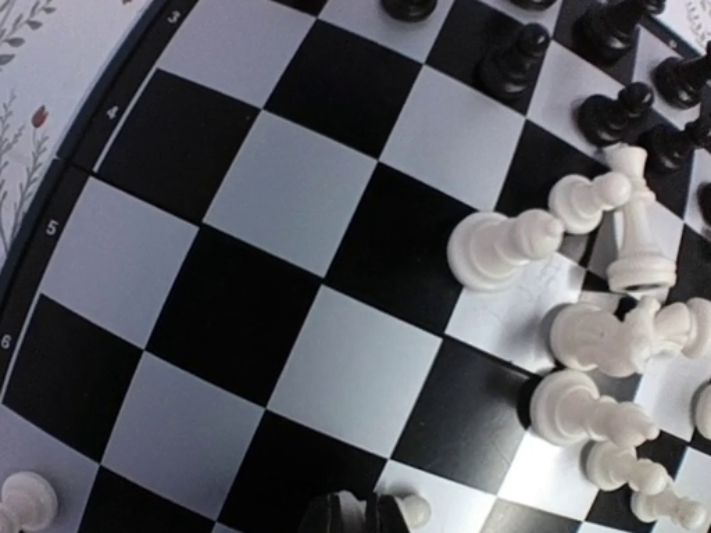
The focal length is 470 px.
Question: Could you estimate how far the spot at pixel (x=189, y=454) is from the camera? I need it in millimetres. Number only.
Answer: 100

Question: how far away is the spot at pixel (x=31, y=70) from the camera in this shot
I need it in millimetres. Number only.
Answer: 120

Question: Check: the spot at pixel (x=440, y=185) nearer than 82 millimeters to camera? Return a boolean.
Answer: false

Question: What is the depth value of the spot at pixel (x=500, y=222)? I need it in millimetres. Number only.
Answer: 106

